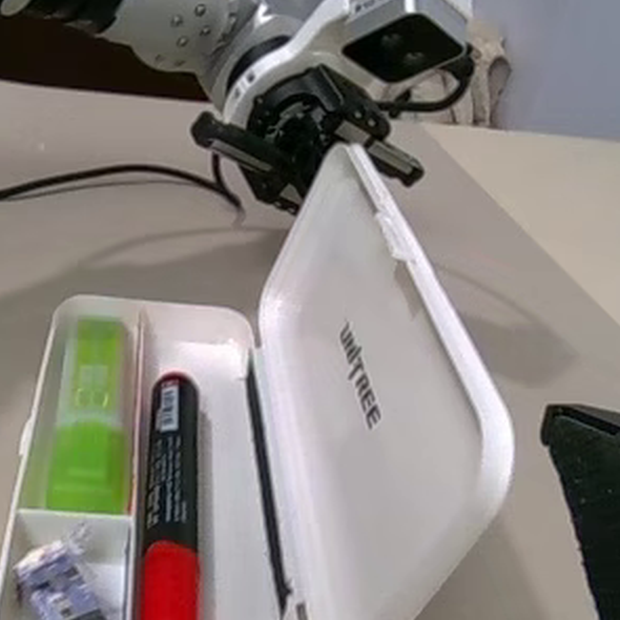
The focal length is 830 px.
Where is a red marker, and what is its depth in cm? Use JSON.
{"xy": [167, 604], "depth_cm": 23.9}
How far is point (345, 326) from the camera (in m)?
0.282
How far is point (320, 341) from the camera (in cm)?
30.5
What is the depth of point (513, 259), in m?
0.490
